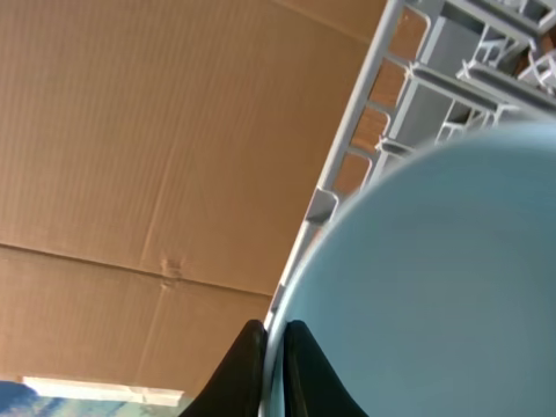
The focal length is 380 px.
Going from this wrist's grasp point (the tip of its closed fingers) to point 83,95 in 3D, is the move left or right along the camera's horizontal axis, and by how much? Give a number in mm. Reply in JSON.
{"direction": "left", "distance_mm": 217}

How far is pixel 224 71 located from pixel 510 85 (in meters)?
0.320

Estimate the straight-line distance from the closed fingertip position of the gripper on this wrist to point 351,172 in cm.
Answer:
25.0

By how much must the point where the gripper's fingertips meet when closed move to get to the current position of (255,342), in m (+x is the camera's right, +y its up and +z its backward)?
(-0.002, 0.006, 0.016)

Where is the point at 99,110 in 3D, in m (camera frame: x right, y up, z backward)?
(-0.207, 0.113, -0.429)

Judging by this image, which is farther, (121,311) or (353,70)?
(121,311)

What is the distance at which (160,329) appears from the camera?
55.3 cm

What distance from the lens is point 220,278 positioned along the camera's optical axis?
1.788 feet

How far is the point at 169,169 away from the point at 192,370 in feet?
1.082

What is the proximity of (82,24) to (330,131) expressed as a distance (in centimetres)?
31.4

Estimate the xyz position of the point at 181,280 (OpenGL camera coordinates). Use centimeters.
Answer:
(-13.8, -10.3, -53.2)

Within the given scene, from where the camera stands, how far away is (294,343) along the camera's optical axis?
78mm

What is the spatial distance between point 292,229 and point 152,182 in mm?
203

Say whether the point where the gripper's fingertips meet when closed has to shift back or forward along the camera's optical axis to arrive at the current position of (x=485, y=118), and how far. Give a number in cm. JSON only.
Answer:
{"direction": "forward", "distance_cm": 18.4}

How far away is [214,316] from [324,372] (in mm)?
528

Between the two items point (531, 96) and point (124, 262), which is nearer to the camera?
point (531, 96)

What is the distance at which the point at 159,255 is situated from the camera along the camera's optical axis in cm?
51.1

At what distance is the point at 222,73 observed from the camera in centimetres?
44.7

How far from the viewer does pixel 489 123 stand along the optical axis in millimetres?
278

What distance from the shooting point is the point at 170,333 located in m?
0.560

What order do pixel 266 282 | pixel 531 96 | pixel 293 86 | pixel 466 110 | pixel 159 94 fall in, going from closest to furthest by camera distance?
pixel 531 96
pixel 466 110
pixel 159 94
pixel 293 86
pixel 266 282

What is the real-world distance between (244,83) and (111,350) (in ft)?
1.393

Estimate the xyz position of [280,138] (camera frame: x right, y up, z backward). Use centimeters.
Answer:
(0.3, 9.1, -49.2)

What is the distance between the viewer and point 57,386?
1.791 feet

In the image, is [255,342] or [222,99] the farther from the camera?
[222,99]

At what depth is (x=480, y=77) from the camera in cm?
20.4

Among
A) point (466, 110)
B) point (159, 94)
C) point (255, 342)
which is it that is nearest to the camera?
point (255, 342)
